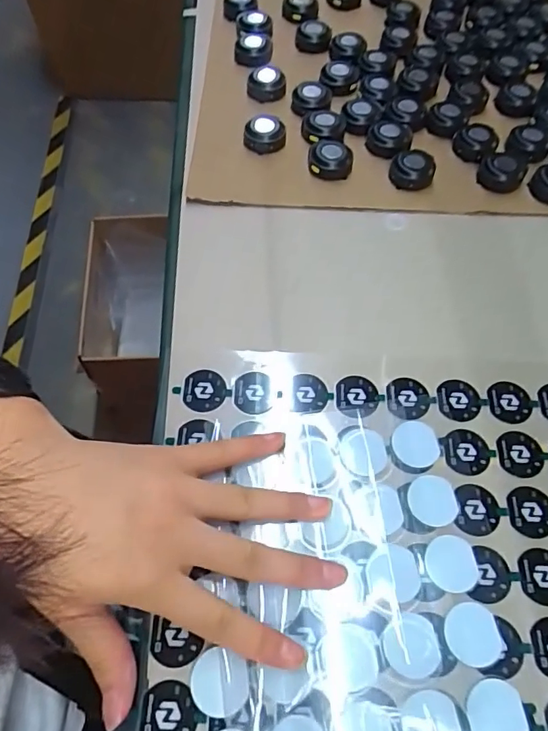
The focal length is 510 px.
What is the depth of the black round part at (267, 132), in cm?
36.2
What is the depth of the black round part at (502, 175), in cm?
34.2
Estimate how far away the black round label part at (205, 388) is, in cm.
27.3
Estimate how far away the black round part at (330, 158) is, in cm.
34.7
